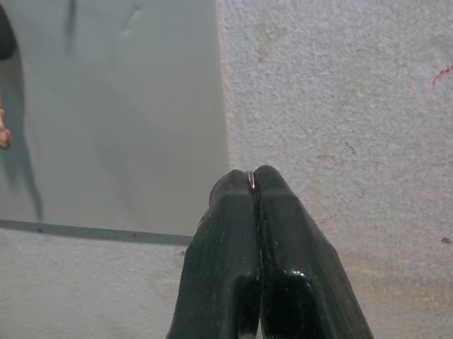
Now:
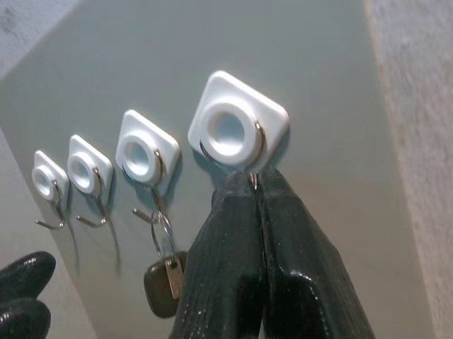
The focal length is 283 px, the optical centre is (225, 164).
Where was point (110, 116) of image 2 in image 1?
out of view
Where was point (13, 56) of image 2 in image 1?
out of view
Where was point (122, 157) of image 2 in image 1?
out of view
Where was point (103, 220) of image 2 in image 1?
out of view
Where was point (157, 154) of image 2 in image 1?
out of view
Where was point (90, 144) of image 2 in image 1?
out of view
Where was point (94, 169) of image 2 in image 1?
out of view
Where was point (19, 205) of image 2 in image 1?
out of view
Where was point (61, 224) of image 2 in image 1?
out of view
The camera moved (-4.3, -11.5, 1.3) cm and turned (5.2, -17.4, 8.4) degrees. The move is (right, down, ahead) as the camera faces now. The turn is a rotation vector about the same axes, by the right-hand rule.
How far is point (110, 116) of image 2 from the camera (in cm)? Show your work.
Match in image 1: out of view, so can't triangulate
Depth by eye ~ 16.6 cm
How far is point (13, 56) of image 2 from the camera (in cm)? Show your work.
Match in image 1: out of view, so can't triangulate
Depth by eye ~ 19.7 cm
